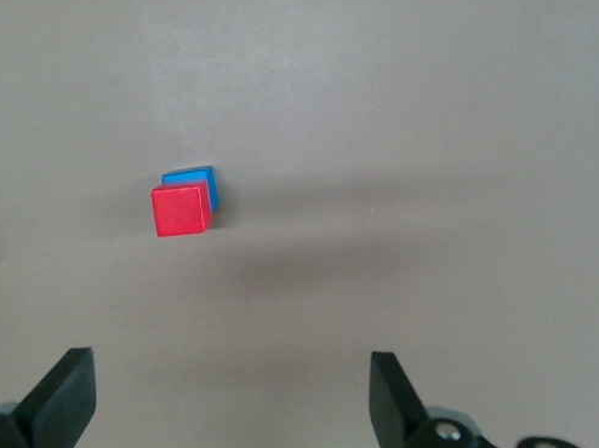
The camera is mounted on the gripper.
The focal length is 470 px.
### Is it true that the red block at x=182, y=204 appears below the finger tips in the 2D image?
No.

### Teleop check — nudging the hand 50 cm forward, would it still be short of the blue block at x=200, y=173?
No

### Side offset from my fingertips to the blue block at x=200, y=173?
The TCP must translate sideways to align with the blue block at x=200, y=173, by 5.9 cm left.

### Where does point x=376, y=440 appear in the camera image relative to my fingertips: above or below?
Point x=376, y=440 appears below the fingertips in the camera image.

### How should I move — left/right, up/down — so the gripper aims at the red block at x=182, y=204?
The sideways and vertical offset from the gripper's axis to the red block at x=182, y=204 is 7.0 cm left and 1.2 cm up.

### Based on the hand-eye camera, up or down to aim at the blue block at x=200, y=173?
For pointing at the blue block at x=200, y=173, the required shift in the wrist image is up.

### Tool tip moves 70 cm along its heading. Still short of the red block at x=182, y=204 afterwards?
No

